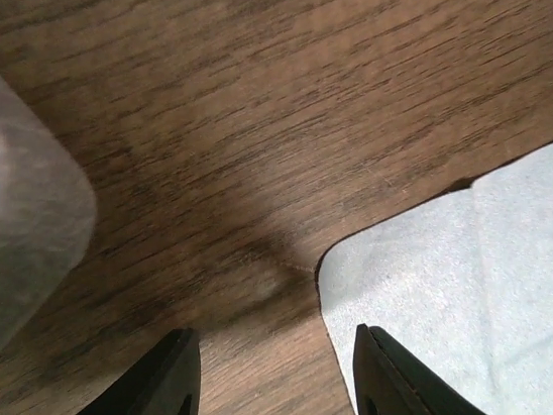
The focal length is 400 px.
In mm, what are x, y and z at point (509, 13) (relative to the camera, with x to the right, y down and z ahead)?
(62, -52, 104)

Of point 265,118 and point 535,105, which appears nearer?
point 265,118

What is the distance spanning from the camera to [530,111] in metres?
0.114

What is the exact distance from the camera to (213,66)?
8.6 cm

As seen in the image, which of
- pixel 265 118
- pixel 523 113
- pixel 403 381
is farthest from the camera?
pixel 523 113

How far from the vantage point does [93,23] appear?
0.078 meters

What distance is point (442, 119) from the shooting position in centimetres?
10.6

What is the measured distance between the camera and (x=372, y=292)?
113 mm

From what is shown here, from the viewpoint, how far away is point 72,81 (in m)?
0.079

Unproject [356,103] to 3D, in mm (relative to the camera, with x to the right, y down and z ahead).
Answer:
(20, -26, 98)

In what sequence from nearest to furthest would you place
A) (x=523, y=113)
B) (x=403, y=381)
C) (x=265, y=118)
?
(x=403, y=381) → (x=265, y=118) → (x=523, y=113)

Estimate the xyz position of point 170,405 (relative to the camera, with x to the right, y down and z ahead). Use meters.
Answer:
(-0.019, 0.036, 0.071)

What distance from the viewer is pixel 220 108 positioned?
8.9cm

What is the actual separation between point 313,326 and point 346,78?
2.62 inches

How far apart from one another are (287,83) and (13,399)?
97 millimetres

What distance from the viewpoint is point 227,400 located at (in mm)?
108

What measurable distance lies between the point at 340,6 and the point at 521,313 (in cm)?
11.5

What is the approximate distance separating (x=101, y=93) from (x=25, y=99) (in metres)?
0.014

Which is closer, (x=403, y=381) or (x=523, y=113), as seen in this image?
(x=403, y=381)

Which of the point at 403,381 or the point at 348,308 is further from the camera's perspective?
the point at 348,308

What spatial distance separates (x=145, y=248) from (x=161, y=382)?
3.3 cm

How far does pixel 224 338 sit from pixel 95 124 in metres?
0.061

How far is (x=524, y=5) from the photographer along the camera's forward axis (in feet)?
0.343
